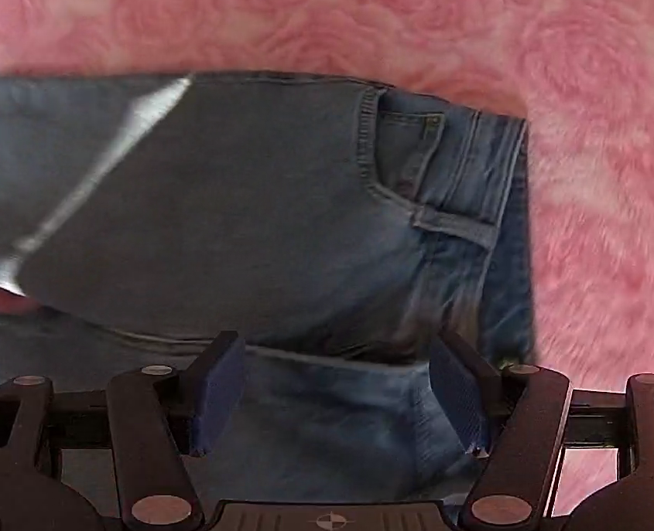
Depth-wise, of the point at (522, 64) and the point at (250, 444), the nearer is the point at (250, 444).
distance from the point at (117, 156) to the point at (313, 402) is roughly 23 cm
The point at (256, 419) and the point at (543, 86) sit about 30 cm from each other.
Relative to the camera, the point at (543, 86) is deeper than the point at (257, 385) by 8 cm.
